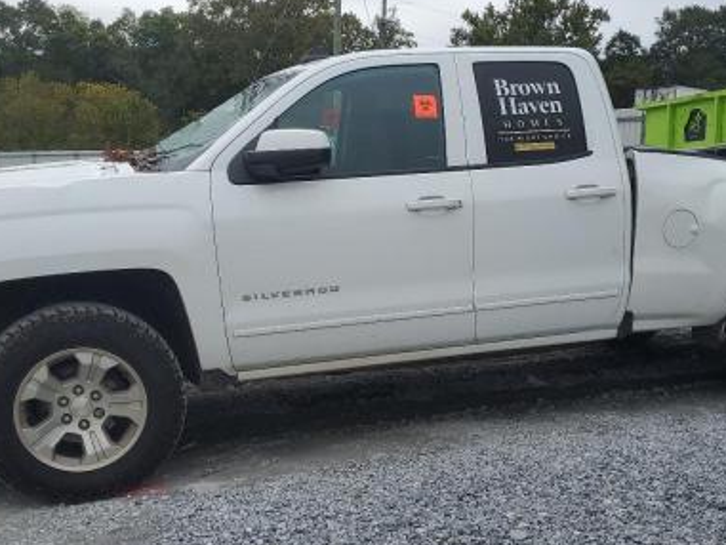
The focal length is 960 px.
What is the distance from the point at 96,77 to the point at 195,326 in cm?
7719

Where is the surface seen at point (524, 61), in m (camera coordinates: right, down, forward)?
(0.82, -1.07, 4.85)

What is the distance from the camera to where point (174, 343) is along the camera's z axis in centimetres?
446

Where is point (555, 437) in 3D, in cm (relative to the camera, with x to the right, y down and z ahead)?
(95, 81, 466)

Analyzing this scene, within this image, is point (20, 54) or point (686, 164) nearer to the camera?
point (686, 164)

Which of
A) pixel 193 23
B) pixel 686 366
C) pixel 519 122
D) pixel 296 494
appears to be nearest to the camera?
pixel 296 494

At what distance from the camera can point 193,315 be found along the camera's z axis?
4258 mm

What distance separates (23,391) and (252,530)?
115 centimetres

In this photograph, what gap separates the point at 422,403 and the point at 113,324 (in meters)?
2.05

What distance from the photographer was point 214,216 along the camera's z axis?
4.24m

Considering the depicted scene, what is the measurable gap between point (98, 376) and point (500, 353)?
1.95 m

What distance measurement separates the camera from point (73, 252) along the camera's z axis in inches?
160

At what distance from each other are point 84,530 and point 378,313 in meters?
1.59

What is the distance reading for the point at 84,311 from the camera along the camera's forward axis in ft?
13.3

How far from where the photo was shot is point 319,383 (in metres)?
6.04

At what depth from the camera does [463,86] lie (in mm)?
4698

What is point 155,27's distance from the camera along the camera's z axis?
78.1 meters

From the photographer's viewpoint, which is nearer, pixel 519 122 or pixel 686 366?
pixel 519 122

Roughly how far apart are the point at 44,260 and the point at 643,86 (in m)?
60.9

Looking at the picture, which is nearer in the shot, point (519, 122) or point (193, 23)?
point (519, 122)

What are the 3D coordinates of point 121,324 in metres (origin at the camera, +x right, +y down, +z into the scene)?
(-1.02, 0.22, 4.08)

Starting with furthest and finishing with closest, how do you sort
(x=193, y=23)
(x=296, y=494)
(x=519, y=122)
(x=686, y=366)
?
1. (x=193, y=23)
2. (x=686, y=366)
3. (x=519, y=122)
4. (x=296, y=494)

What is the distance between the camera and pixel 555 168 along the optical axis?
475 centimetres
